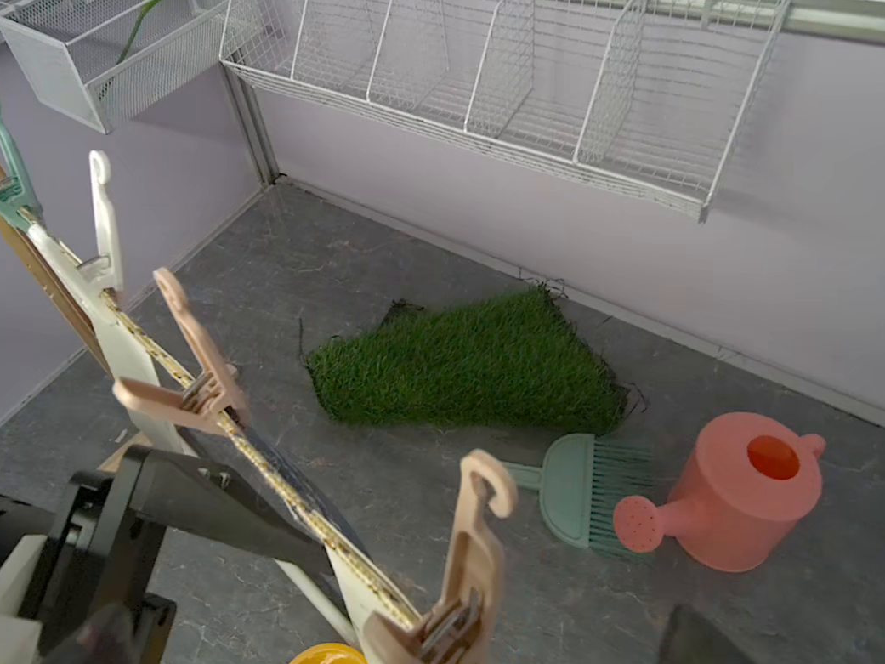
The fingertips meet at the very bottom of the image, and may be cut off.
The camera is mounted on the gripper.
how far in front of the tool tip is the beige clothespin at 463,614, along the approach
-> 0.027 m
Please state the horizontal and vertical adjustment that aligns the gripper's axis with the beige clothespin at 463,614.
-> right by 0.016 m and down by 0.028 m
